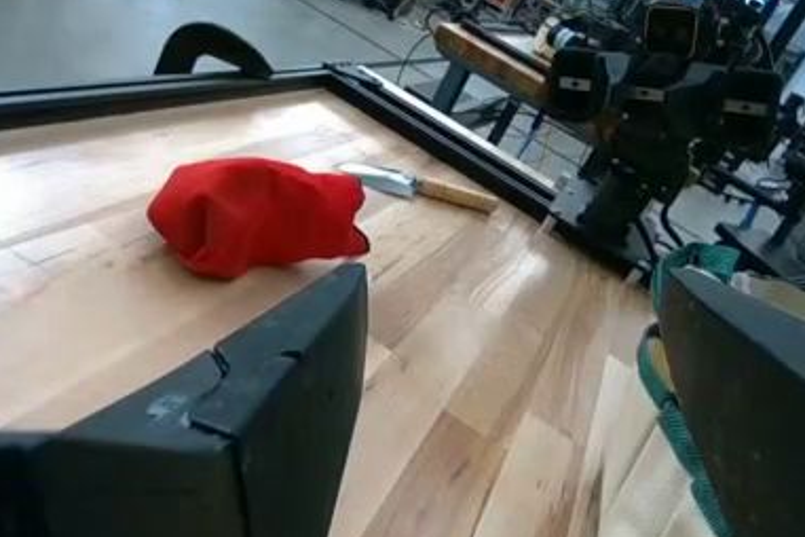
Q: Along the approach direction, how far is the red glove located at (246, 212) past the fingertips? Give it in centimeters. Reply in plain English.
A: For the fingertips to be even with the red glove located at (246, 212), the arm must advance 25.9 cm.
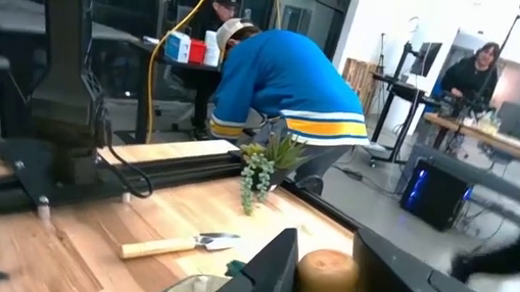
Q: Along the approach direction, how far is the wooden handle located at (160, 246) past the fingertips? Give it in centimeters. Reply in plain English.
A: For the fingertips to be even with the wooden handle located at (160, 246), the arm must advance 27.9 cm.
